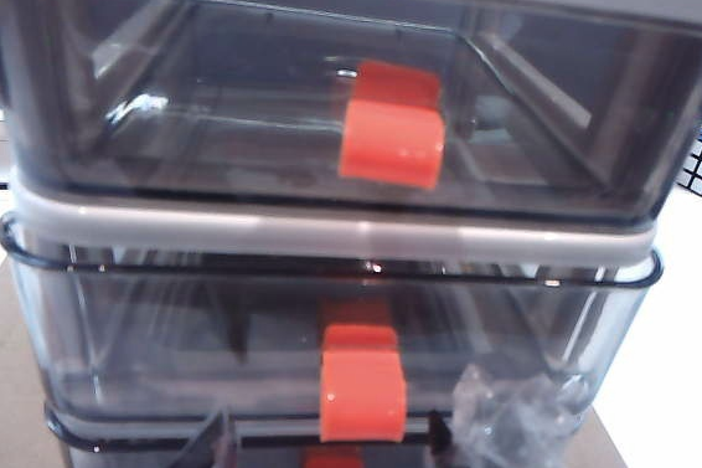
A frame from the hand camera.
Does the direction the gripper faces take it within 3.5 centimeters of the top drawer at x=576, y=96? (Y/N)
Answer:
N
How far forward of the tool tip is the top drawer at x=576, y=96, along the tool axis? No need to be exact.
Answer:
around 4 centimeters
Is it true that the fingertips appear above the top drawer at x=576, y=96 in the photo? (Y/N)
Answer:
N
